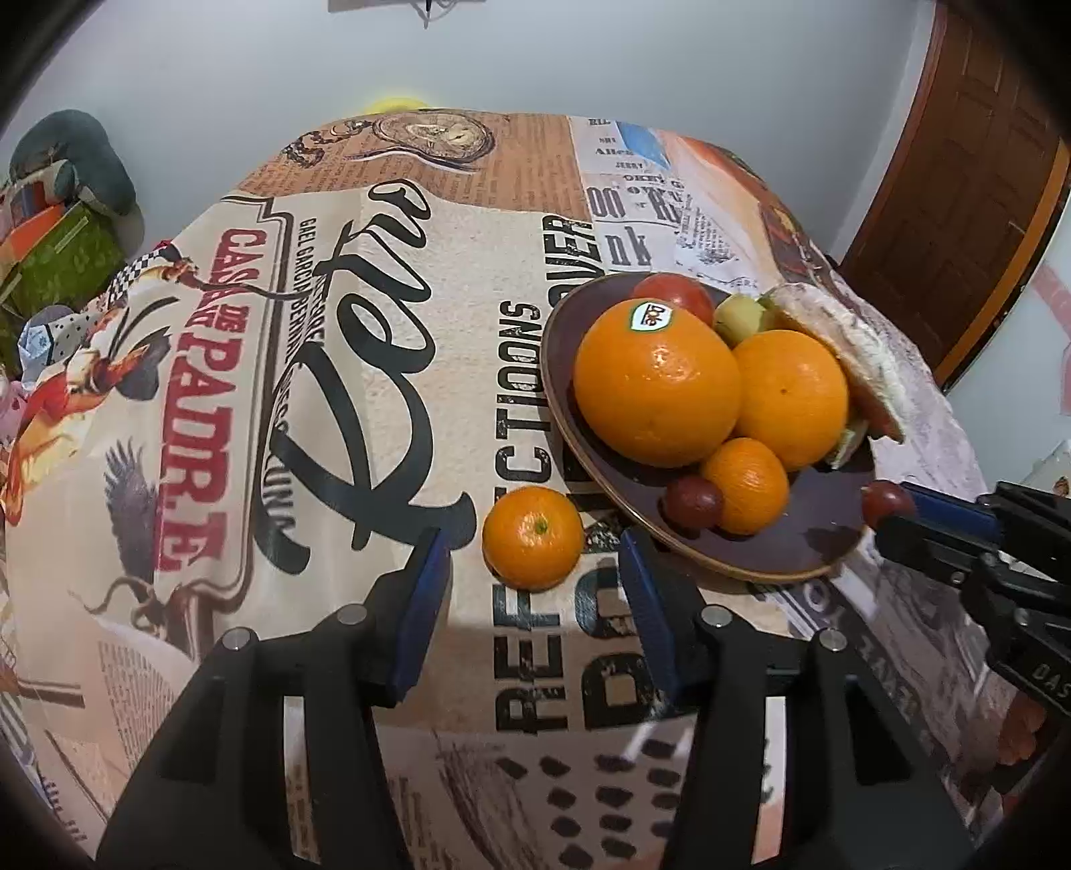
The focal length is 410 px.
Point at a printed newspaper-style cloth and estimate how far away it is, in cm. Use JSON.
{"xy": [334, 334], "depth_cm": 17.8}
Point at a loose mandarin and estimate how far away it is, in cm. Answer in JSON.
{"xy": [533, 536], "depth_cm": 12.4}
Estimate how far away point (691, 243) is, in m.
0.306
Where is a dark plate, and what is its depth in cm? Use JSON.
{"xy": [790, 541], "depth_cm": 14.9}
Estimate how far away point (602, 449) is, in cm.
15.6
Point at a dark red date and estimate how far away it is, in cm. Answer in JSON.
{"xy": [693, 502], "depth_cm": 12.9}
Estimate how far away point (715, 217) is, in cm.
32.7
